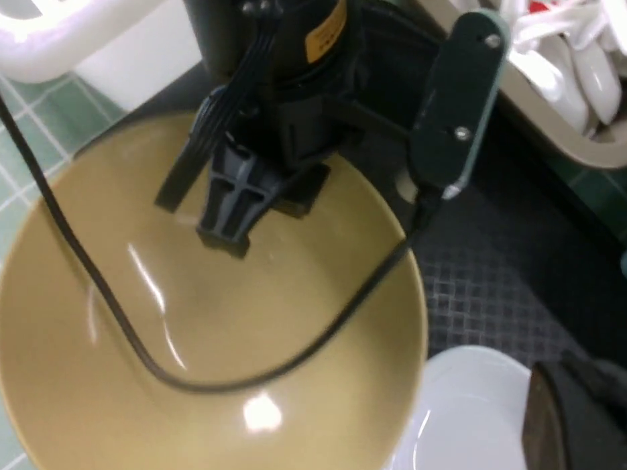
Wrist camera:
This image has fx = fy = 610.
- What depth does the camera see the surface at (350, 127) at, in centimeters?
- 27.2 centimeters
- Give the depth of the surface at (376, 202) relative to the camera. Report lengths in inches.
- 13.5 inches
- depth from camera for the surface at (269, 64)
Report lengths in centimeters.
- 22.7 centimeters
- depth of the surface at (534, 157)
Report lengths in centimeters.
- 41.1 centimeters
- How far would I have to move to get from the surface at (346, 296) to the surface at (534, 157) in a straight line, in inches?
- 6.4 inches
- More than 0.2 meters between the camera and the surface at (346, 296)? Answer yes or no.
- Yes
